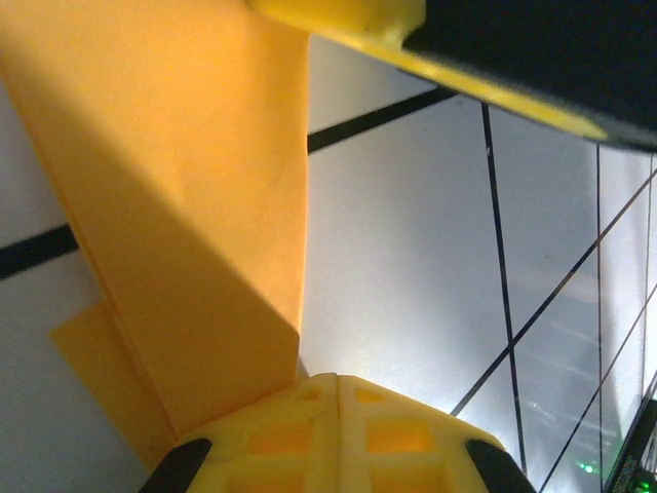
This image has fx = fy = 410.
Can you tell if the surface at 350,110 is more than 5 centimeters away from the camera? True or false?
True

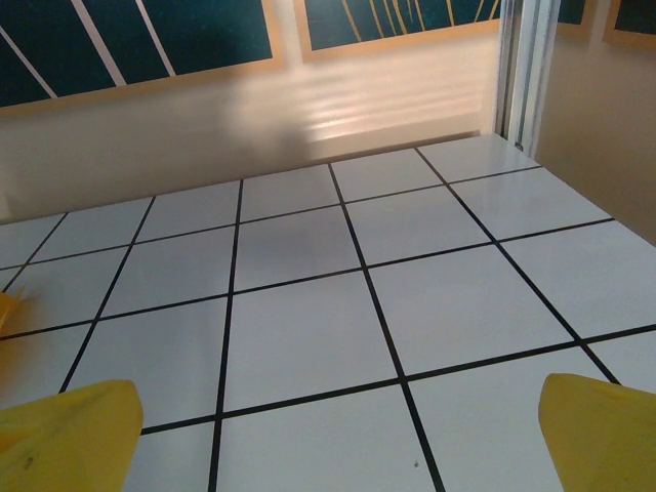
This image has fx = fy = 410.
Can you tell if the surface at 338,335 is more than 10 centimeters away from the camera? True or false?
True

